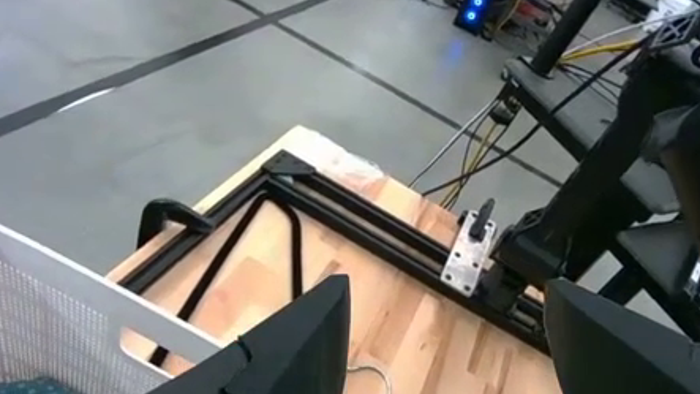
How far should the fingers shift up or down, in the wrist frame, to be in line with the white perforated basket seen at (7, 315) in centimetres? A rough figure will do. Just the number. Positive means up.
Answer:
-15
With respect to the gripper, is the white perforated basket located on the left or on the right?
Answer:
left
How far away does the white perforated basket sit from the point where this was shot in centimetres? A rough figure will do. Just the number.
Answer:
39
